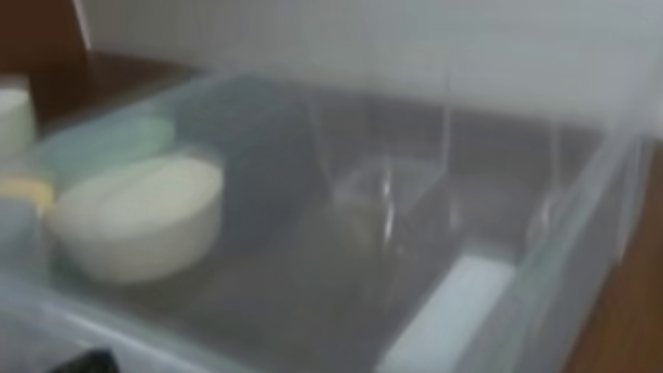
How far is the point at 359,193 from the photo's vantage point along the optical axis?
528mm

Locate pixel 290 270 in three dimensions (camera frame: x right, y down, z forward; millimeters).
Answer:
(-24, 55, 452)

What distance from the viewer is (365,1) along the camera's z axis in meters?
0.742

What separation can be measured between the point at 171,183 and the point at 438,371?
7.77 inches

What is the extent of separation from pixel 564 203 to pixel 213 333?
0.245 meters

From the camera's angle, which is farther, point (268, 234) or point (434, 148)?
point (434, 148)

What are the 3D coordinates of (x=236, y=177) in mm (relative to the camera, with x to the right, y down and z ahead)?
(-62, -7, 466)

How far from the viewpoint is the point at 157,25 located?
995 mm

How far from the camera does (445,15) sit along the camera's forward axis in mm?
683

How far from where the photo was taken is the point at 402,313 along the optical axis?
1.297ft

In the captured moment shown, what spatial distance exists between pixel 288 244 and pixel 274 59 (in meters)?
0.444

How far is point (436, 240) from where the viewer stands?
45.6 cm

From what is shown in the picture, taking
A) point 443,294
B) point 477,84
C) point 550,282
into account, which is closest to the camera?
point 550,282

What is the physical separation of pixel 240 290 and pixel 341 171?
0.494ft

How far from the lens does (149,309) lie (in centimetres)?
42.5

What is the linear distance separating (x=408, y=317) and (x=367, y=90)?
0.723 feet

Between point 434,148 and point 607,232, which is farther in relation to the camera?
point 434,148

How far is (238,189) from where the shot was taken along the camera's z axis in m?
0.468

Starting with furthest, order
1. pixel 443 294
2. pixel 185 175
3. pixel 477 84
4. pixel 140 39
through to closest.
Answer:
pixel 140 39
pixel 477 84
pixel 185 175
pixel 443 294

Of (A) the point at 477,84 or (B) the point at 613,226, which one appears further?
(A) the point at 477,84

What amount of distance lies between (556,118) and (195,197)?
272mm

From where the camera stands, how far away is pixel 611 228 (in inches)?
14.27

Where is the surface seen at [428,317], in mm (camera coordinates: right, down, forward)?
(58, 77, 389)
